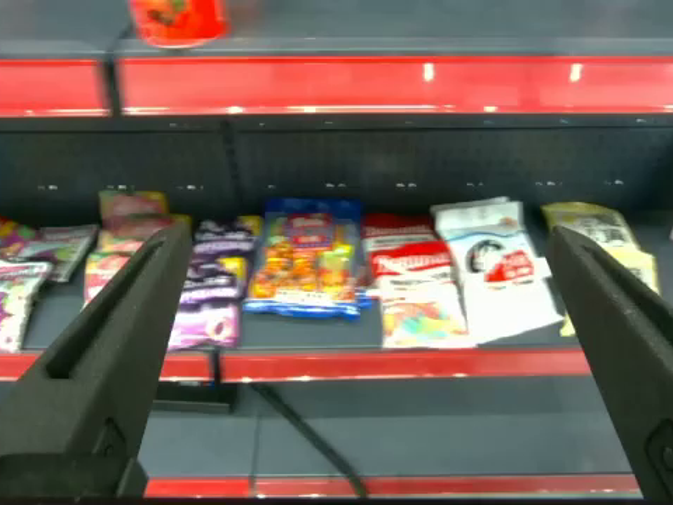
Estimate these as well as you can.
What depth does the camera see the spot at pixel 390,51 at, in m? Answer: approximately 0.330m
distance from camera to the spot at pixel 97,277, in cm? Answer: approximately 66.7cm
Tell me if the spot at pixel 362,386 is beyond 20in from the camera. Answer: yes
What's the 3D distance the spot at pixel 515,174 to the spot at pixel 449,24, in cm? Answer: approximately 45.7cm
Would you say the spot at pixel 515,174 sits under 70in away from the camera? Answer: yes
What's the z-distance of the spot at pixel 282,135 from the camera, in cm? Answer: approximately 71.1cm
